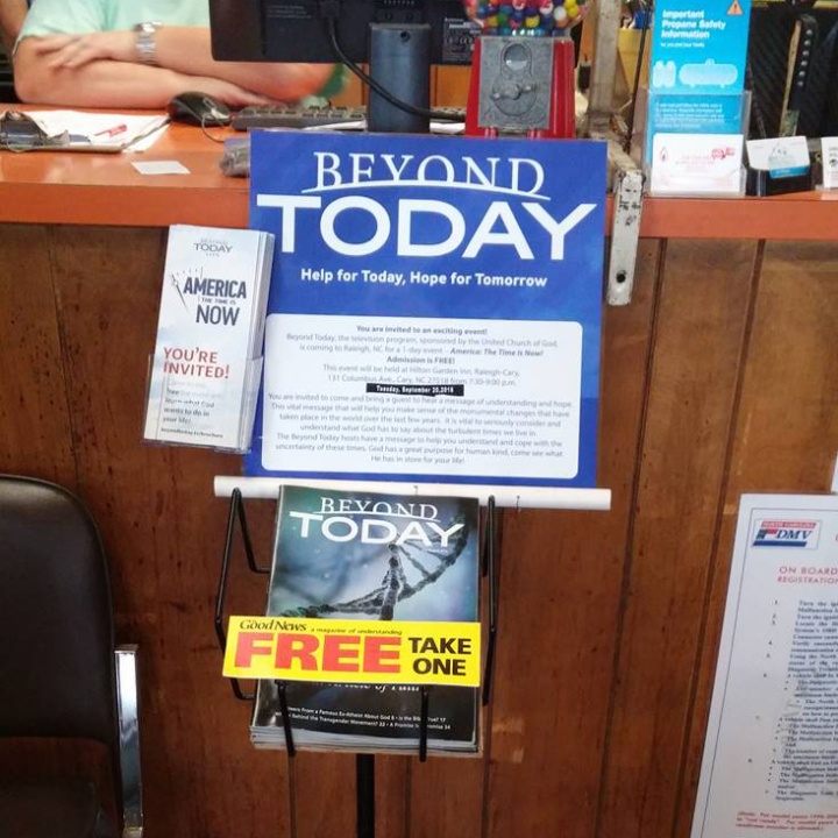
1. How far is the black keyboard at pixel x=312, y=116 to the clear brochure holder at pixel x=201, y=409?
0.50 meters.
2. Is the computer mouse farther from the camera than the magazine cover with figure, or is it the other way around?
The computer mouse.
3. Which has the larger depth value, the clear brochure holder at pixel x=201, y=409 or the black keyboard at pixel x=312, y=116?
The black keyboard.
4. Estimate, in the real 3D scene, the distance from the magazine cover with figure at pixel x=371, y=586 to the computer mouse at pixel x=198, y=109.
0.81 meters.
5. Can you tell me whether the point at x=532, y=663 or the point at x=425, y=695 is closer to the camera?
The point at x=425, y=695.
